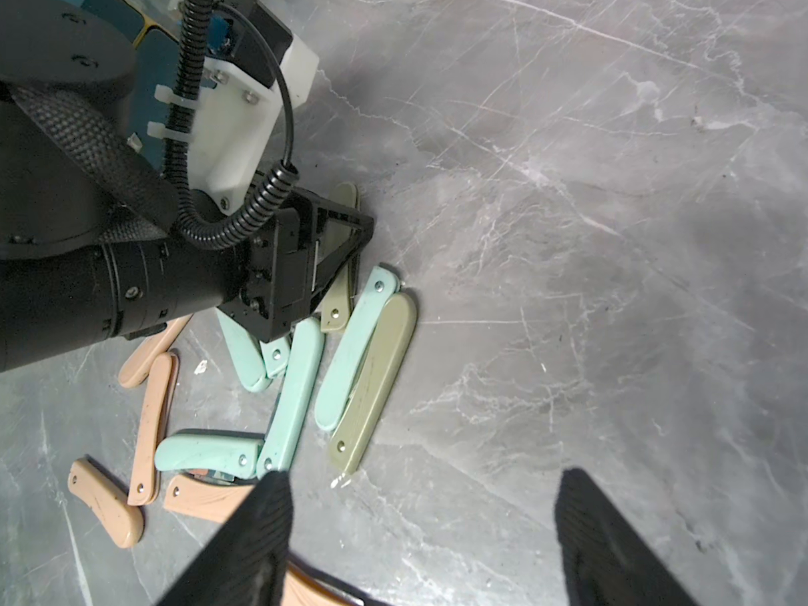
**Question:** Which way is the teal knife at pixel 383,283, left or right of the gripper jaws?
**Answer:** Left.

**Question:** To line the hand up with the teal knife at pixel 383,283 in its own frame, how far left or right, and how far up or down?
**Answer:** Left by 1.8 centimeters, down by 6.1 centimeters.

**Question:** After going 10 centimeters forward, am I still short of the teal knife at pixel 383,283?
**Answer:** Yes.

